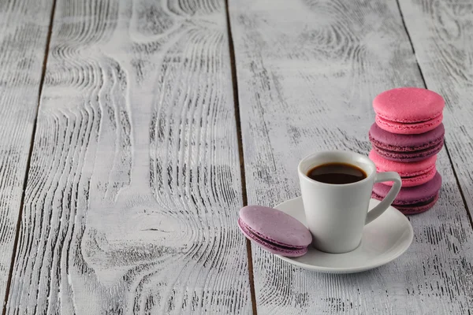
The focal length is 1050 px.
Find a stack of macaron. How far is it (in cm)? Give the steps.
Pixel: (408, 146)
Endpoints: (405, 87), (411, 213)
Apparent size = √((411 - 405)² + (213 - 87)²) = 126 px
Physical size ≈ 10.2 cm
Distance = focal length × physical size / apparent size = 1050 × 10.2 / 126 = 85.0 cm
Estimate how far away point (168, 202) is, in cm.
90.8
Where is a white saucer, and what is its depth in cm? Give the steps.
Pixel: (370, 249)
Endpoints: (277, 255), (412, 238)
Apparent size = √((412 - 277)² + (255 - 238)²) = 136 px
Physical size ≈ 10.6 cm
Distance = focal length × physical size / apparent size = 1050 × 10.6 / 136 = 81.8 cm
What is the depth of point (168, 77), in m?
1.118
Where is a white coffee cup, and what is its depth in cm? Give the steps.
Pixel: (341, 201)
Endpoints: (322, 250), (359, 154)
Apparent size = √((359 - 322)² + (250 - 154)²) = 103 px
Physical size ≈ 7.8 cm
Distance = focal length × physical size / apparent size = 1050 × 7.8 / 103 = 79.5 cm
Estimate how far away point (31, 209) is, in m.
0.900
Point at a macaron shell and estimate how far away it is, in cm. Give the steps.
Pixel: (405, 139)
Endpoints: (370, 139), (443, 138)
Apparent size = √((443 - 370)² + (139 - 138)²) = 73 px
Physical size ≈ 5.9 cm
Distance = focal length × physical size / apparent size = 1050 × 5.9 / 73 = 84.9 cm
